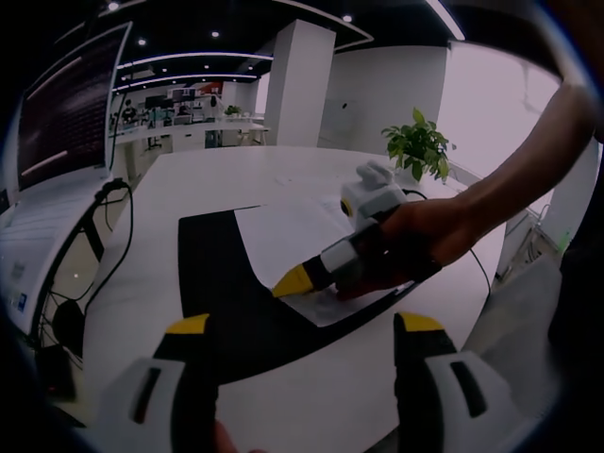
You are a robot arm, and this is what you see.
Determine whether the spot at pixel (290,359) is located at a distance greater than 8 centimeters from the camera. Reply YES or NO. YES
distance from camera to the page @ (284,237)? about 34.1 centimeters
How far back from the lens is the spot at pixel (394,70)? about 208.5 centimeters
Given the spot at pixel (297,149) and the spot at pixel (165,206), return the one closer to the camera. the spot at pixel (165,206)
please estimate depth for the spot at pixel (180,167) about 62.1 centimeters
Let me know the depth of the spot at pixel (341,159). about 102.8 centimeters
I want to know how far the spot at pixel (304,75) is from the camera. about 227.4 centimeters
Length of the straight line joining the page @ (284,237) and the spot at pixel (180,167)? about 56.8 centimeters
